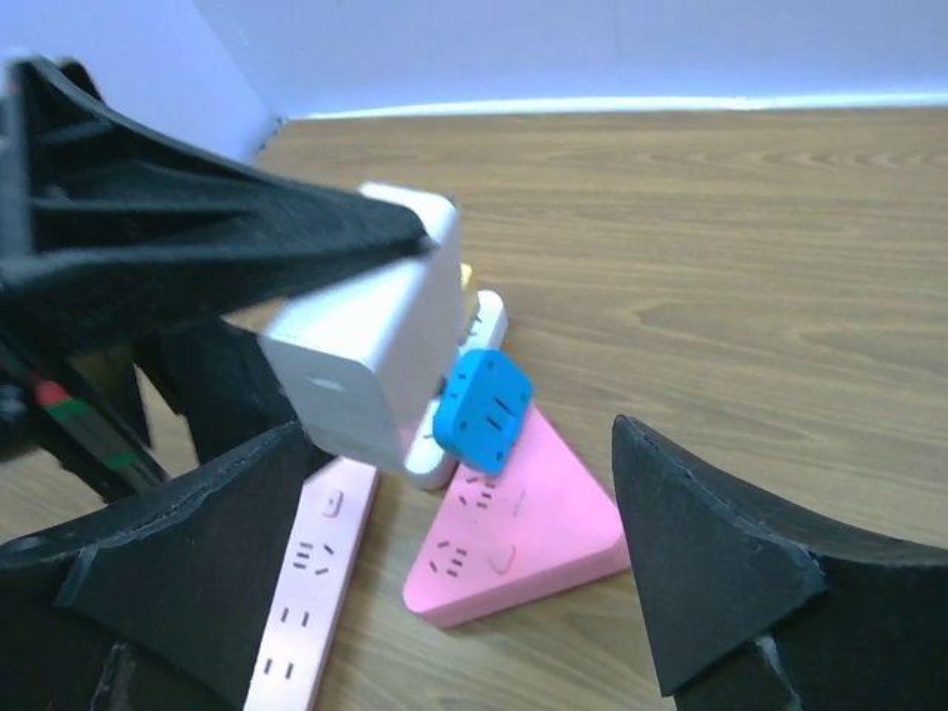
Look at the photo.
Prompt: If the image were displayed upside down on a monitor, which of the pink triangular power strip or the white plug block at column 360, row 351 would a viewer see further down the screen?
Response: the white plug block

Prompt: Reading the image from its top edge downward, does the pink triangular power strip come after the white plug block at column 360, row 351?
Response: yes

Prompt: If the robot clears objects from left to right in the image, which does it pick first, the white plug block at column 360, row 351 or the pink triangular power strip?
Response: the white plug block

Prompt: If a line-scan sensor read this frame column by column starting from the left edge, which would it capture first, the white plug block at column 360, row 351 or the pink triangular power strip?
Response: the white plug block

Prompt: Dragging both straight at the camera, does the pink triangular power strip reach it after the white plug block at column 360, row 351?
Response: yes

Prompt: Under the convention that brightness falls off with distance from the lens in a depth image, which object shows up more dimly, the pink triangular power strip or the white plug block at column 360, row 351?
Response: the pink triangular power strip

